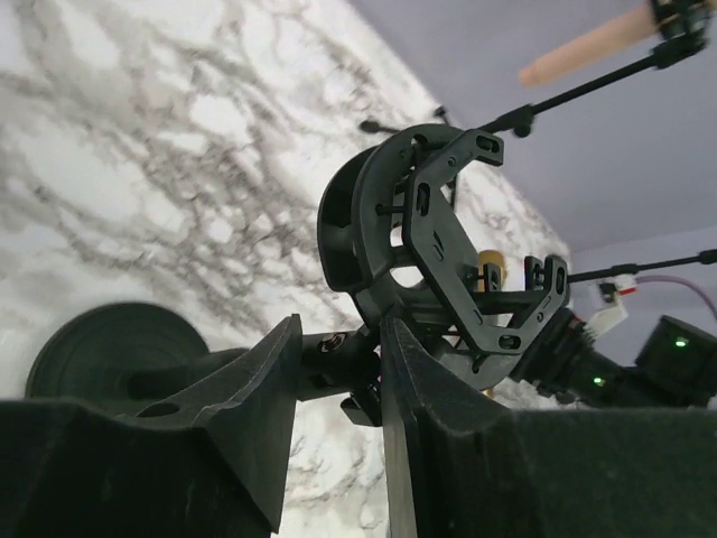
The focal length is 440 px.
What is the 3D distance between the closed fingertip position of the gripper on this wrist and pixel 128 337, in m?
0.189

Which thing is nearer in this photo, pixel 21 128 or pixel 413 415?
pixel 413 415

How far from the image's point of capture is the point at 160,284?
0.309 metres

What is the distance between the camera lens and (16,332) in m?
0.245

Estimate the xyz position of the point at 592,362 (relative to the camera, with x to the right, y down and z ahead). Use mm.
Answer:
(257, 98, 485)

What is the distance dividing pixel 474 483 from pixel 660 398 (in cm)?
50.2

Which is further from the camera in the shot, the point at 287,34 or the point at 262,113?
the point at 287,34

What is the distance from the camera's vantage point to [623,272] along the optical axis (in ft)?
2.632

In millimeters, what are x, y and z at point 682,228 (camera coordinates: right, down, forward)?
(654, -94, 882)

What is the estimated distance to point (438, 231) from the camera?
0.156 m

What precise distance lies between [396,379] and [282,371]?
25mm

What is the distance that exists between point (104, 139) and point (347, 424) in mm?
310

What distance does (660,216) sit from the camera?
2.811ft

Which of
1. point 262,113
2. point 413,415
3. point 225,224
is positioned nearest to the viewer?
point 413,415

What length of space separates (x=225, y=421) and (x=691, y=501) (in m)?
0.056

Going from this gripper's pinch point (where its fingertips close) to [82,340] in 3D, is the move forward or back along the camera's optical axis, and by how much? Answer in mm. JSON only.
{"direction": "forward", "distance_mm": 109}

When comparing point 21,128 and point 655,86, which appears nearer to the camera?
point 21,128

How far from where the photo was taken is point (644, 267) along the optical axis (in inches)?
30.80

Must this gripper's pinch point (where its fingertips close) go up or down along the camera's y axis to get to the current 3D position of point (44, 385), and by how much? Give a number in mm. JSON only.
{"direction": "down", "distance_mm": 43}

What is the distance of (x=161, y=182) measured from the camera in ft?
1.058

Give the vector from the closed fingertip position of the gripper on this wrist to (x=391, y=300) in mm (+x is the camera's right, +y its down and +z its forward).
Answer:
(17, -10, 2)

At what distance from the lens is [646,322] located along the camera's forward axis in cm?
87.5

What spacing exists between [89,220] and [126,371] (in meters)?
0.101

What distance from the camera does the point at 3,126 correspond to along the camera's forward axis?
256mm

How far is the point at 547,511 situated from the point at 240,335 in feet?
1.115

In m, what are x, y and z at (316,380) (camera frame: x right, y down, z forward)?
(-0.015, 0.035, 0.144)

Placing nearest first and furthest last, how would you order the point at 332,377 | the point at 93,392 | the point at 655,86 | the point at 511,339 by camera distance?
the point at 332,377
the point at 511,339
the point at 93,392
the point at 655,86
